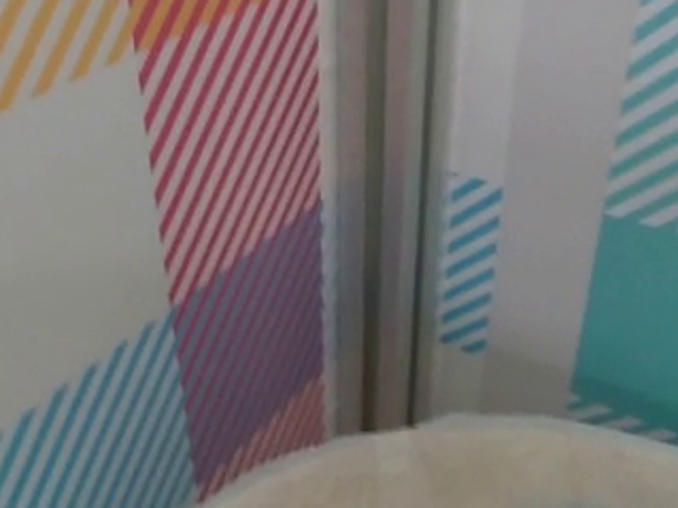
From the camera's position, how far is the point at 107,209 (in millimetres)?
234

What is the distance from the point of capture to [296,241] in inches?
12.93

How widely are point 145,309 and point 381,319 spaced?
13.3cm

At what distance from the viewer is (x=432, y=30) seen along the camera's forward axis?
30.5cm

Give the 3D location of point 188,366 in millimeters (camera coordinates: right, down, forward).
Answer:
(-53, 40, 291)

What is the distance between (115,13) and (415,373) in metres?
0.232

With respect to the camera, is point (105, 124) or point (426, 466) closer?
point (105, 124)

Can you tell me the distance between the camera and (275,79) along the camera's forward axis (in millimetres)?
284

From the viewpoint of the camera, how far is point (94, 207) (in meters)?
0.229

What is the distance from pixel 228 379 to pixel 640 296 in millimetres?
157

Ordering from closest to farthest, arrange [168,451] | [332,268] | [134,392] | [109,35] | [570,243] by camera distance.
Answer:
1. [109,35]
2. [134,392]
3. [168,451]
4. [570,243]
5. [332,268]

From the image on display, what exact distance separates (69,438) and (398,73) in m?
0.169

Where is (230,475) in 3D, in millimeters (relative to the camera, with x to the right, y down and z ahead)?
(-45, 90, 339)

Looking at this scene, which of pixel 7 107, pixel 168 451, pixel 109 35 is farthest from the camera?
pixel 168 451

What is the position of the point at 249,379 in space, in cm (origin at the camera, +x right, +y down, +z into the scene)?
(-3.6, 5.0, 32.9)

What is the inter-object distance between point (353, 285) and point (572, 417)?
10.9cm

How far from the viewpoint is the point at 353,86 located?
31.0 cm

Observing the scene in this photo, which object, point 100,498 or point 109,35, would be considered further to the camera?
point 100,498

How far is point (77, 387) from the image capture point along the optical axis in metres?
0.245

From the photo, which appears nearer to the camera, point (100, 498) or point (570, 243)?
point (100, 498)

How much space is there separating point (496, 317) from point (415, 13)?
13.9 cm

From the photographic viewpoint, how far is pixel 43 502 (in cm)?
24.7

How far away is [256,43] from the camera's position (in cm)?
27.0
